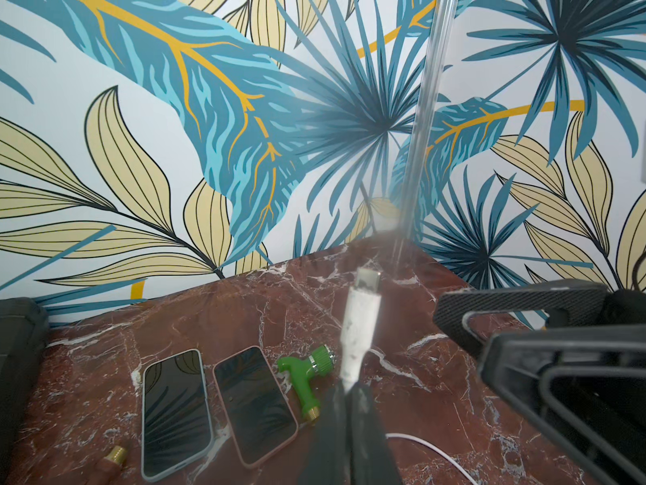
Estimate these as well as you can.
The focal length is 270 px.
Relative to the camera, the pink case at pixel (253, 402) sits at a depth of 385mm.
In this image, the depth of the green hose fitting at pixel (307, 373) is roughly 403mm.
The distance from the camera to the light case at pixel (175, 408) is 377mm.
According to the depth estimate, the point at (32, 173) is 410mm from the camera.
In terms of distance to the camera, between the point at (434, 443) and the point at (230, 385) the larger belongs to the point at (230, 385).
